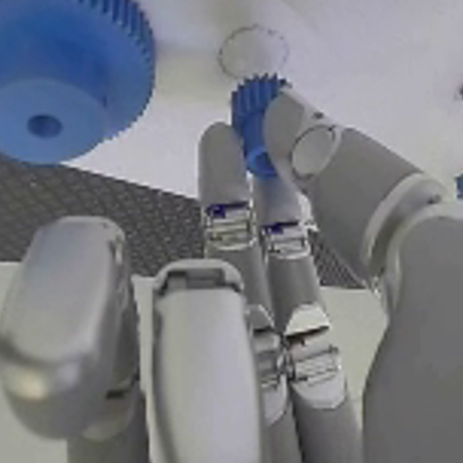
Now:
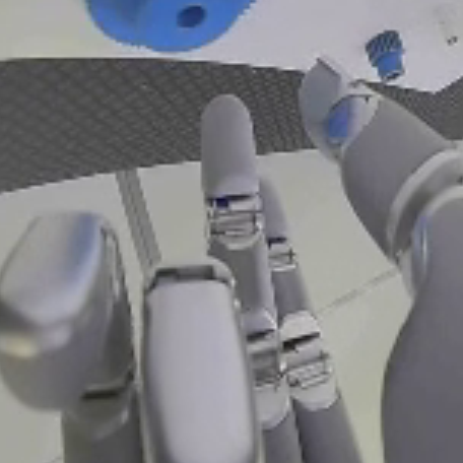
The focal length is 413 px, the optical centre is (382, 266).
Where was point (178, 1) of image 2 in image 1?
[27, 105]
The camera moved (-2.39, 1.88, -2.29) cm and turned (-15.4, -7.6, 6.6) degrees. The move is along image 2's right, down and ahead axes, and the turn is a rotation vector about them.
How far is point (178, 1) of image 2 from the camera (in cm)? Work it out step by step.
Same point in image 1: (27, 105)
Lens distortion: too large to triangulate
Estimated depth ≈ 10.3 cm
